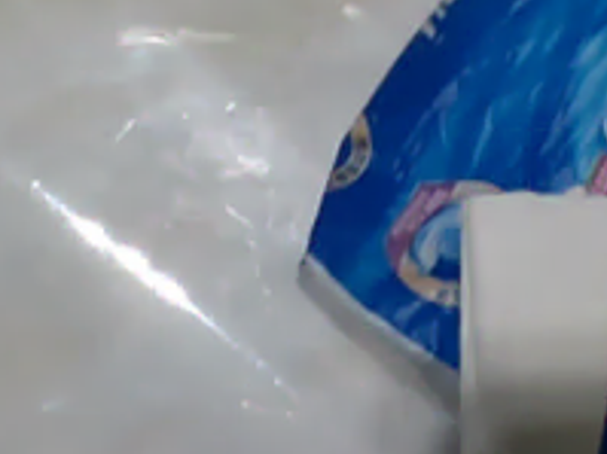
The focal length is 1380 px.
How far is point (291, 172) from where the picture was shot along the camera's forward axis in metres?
0.334

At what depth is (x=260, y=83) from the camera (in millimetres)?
336

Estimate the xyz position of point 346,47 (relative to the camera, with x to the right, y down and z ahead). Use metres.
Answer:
(0.010, -0.043, 0.337)

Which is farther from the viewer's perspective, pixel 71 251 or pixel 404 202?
pixel 71 251

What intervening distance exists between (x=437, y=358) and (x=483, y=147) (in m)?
0.047

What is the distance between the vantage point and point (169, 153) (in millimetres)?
335

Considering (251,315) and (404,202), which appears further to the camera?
(251,315)

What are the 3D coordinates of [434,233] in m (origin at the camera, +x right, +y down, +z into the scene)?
(0.028, 0.001, 0.298)

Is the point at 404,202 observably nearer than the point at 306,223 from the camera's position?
Yes

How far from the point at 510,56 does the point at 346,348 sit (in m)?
0.081

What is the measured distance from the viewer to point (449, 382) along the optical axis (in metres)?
0.297

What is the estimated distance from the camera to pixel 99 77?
33.6 cm

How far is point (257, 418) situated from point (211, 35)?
3.68 inches

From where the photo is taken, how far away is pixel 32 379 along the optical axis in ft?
1.085

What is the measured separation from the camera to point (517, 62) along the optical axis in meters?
0.299

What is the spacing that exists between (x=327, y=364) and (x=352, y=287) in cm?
4.1

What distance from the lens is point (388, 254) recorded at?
0.297 m

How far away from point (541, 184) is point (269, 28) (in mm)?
82

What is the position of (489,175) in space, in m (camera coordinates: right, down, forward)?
(0.040, -0.011, 0.299)

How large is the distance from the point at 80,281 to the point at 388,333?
0.267 feet

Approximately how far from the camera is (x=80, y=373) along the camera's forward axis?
33.1cm
